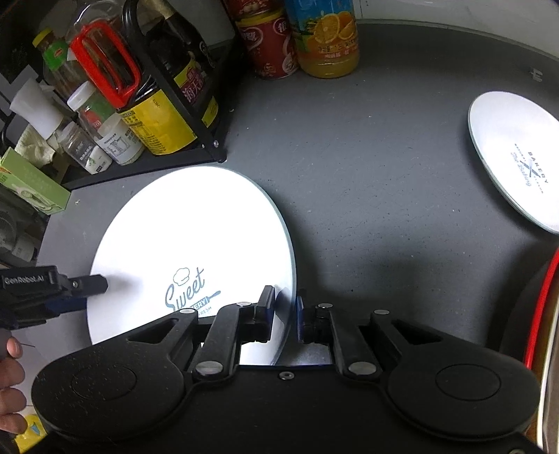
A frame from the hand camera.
| nearer item, the surface at (297, 102) vs the surface at (150, 283) | surface at (150, 283) |
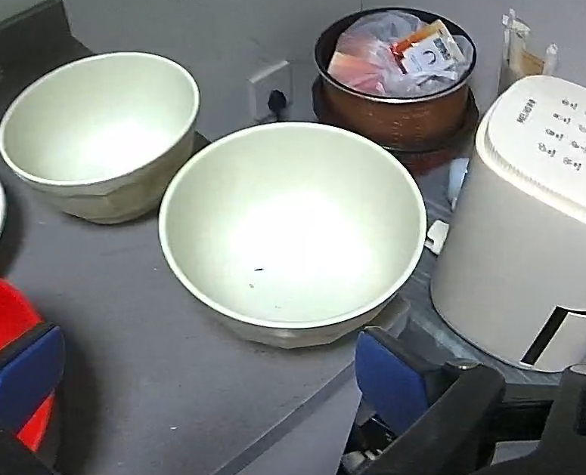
| nearer item, the surface at (83, 28) vs the surface at (240, 413) | surface at (240, 413) |
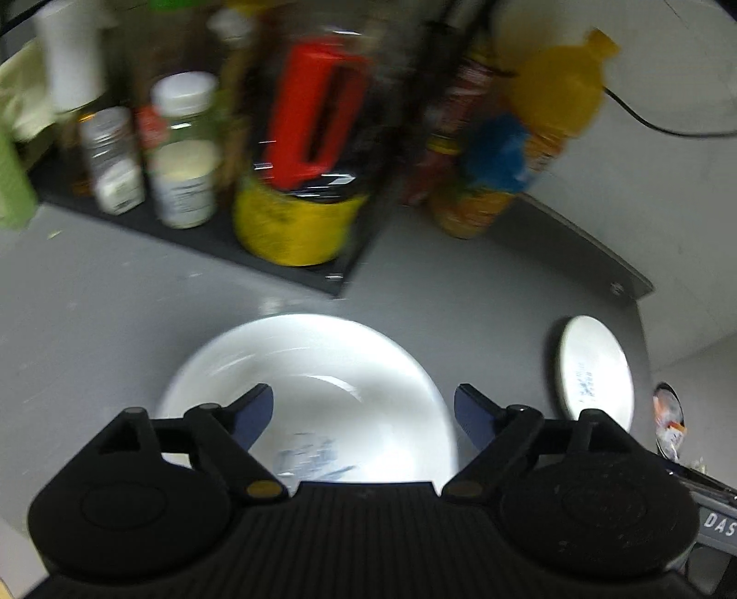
| nearer item, the surface at (594, 546) vs the surface at (136, 255) | surface at (594, 546) |
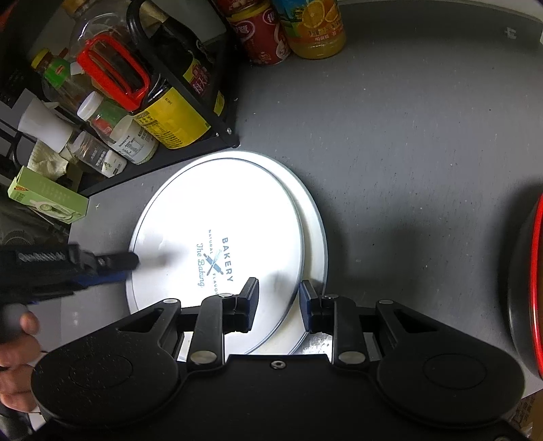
| nearer item, the surface at (344, 341) vs the surface at (387, 161) | surface at (344, 341) |
